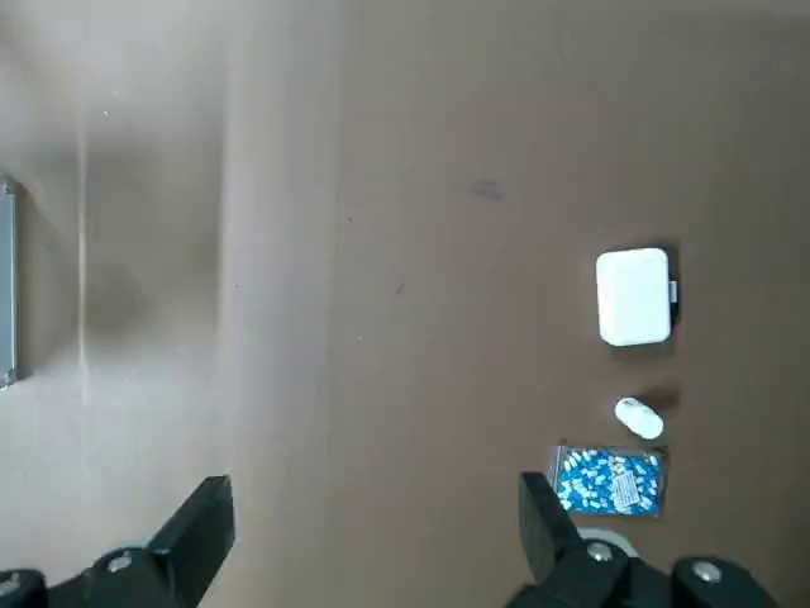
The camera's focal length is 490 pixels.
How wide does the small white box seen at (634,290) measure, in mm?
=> Just about 77 millimetres.
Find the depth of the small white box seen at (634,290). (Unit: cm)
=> The depth is 54.7 centimetres.
